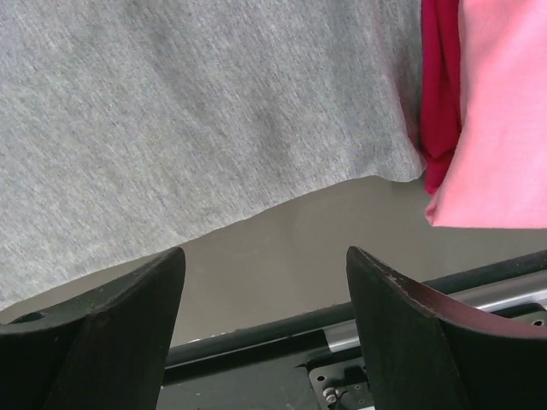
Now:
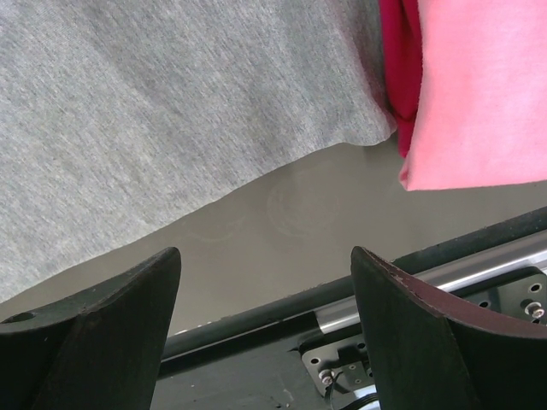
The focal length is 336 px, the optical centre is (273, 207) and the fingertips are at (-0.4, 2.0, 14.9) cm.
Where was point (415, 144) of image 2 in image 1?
[447, 186]
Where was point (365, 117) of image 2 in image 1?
[401, 156]
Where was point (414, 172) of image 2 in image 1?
[442, 210]
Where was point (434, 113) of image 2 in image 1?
[469, 160]
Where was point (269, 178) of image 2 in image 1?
[299, 202]
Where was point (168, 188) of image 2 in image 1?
[203, 203]
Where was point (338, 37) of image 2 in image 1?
[384, 82]
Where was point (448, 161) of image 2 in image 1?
[475, 204]
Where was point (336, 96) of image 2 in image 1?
[375, 134]
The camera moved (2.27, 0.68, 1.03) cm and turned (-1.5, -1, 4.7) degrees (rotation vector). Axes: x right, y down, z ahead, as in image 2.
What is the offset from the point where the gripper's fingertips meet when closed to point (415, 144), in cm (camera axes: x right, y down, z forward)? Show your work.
Same point in image 1: (447, 186)
Lens distortion: small
Without the rotation = (447, 186) rotated by (1.5, 1, -4.7) degrees = (452, 162)
Shift in x = 452 - 415 = 37 px
Pixels from centre = 452 - 273 = 179 px
Depth = (focal length * move right - pixels from centre * move ahead) / shift = (336 * 2.27 - 179 * 1.03) / 37 = (762.72 - 184.37) / 37 = 578.35 / 37 = 15.6 cm
Right of the camera = (x - centre x) * depth / focal length = (415 - 273) * 15.6 / 336 = 6.6 cm
Down from the camera = (y - centre y) * depth / focal length = (144 - 207) * 15.6 / 336 = -2.9 cm
From the fingertips = (right, down, depth) - fingertips = (6.6, -2.9, 15.6) - (-0.4, 2.0, 14.9) = (7.0, -4.9, 0.7) cm
Between the fingers? no
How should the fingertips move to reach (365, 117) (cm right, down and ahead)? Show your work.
Same point in image 1: (401, 156)
Lens distortion: small
Without the rotation = (401, 156) rotated by (1.5, 1, -4.7) degrees = (403, 136)
Shift in x = 403 - 365 = 38 px
Pixels from centre = 403 - 273 = 130 px
Depth = (focal length * move right - pixels from centre * move ahead) / shift = (336 * 2.27 - 130 * 1.03) / 38 = (762.72 - 133.9) / 38 = 628.82 / 38 = 16.5 cm
Right of the camera = (x - centre x) * depth / focal length = (365 - 273) * 16.5 / 336 = 4.5 cm
Down from the camera = (y - centre y) * depth / focal length = (117 - 207) * 16.5 / 336 = -4.4 cm
From the fingertips = (right, down, depth) - fingertips = (4.5, -4.4, 16.5) - (-0.4, 2.0, 14.9) = (4.9, -6.4, 1.6) cm
Between the fingers? no
